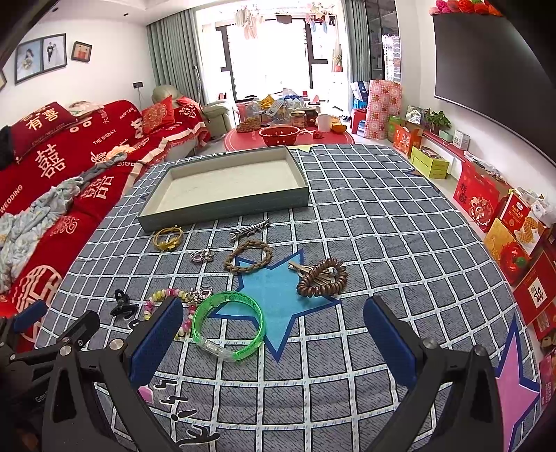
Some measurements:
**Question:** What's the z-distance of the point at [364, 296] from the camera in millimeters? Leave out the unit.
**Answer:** 208

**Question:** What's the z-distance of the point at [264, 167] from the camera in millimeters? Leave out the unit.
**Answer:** 457

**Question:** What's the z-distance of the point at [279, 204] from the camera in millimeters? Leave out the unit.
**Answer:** 329

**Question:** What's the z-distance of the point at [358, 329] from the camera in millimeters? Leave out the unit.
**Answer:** 183

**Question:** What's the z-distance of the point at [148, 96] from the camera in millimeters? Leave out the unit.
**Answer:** 2232

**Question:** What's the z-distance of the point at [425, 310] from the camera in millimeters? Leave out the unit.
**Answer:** 181

